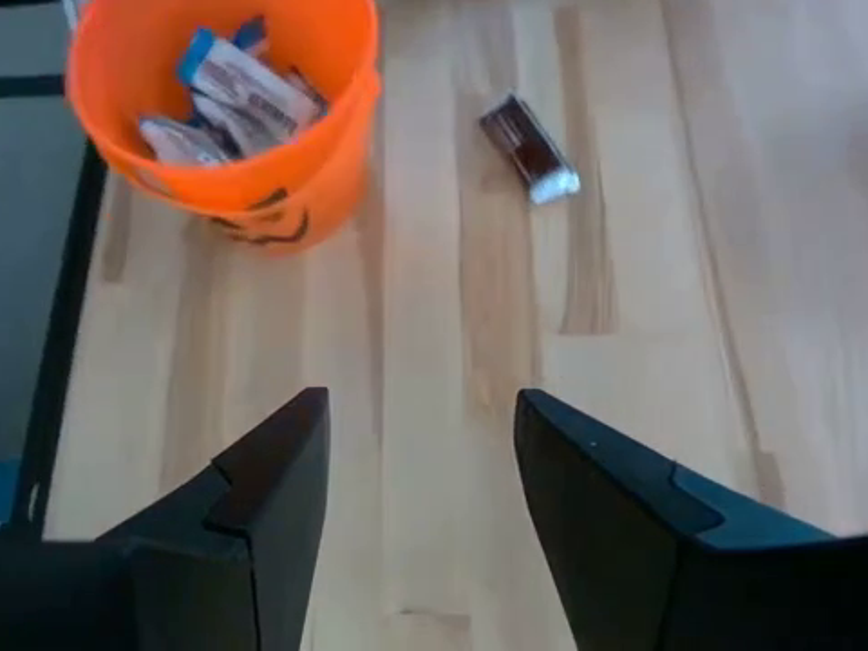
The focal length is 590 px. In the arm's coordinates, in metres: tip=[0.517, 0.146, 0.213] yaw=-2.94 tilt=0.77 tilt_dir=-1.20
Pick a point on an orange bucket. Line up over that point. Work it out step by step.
Orange bucket: pixel (279, 198)
Spot straight below the gripper: (467, 515)
Offset right in the picture ≈ -0.077 m
Offset up in the picture ≈ 0.133 m
Picture right, in the arm's axes = (cos(yaw), sin(yaw)) = (cos(-2.94), sin(-2.94)) = (-0.980, -0.200)
Picture up, in the arm's axes = (-sin(yaw), cos(yaw)) = (0.200, -0.980)
Move = offset right · picture right + offset up · picture up = -0.077 · (-0.980, -0.200) + 0.133 · (0.200, -0.980) = (0.102, -0.115) m
New position = tip + move = (0.517, 0.146) + (0.102, -0.115) = (0.619, 0.031) m
Distance to move = √(0.102² + (-0.115)²) = 0.154 m
Lined up before the move (within 0.02 m)? 0.154 ≥ 0.02, so no
